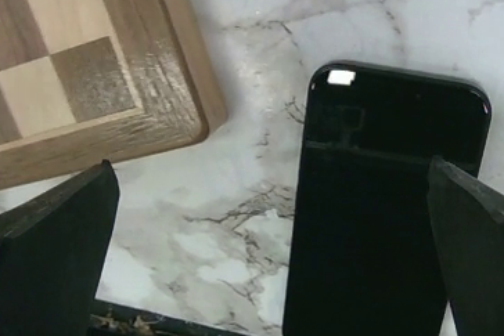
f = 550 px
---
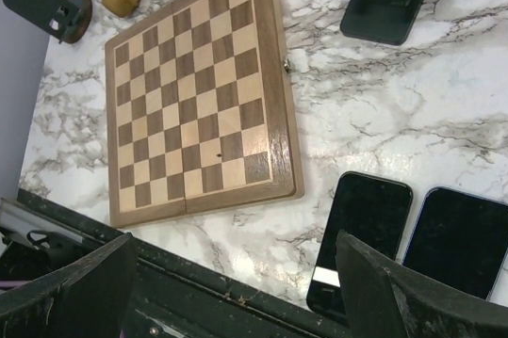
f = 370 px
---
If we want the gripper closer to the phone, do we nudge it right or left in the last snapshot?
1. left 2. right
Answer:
2
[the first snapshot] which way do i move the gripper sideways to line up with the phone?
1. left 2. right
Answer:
2
